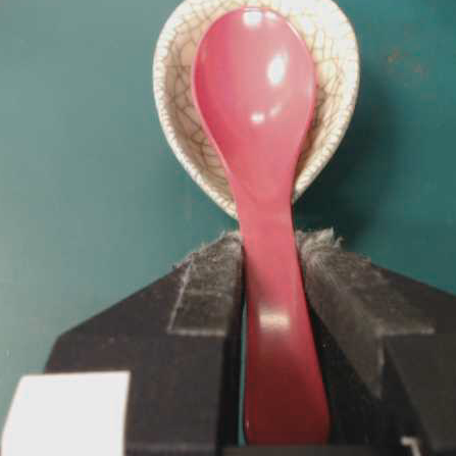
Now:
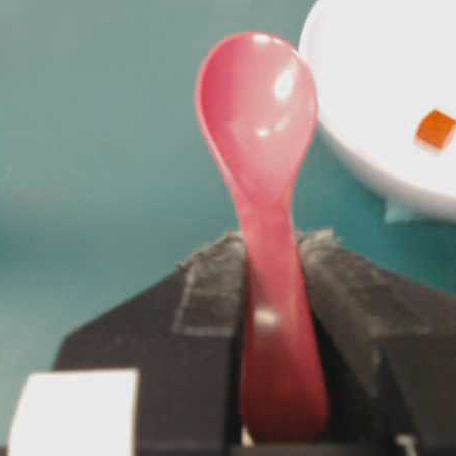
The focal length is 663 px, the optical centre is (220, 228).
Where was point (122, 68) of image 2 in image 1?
out of view
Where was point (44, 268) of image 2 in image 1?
out of view
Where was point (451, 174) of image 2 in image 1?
out of view
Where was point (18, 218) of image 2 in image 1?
out of view
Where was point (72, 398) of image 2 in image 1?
on the gripper
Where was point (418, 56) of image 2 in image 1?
out of view
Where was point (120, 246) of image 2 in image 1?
out of view
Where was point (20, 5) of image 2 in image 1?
out of view
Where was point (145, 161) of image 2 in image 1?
out of view
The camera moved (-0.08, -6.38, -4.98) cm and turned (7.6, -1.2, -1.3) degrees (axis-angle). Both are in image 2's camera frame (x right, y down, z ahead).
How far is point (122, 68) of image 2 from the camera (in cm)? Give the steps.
Same point in image 1: out of view, so can't triangulate
Depth by eye ≈ 38.9 cm
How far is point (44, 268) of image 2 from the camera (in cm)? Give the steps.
Same point in image 1: out of view, so can't triangulate
Depth by eye ≈ 31.2 cm
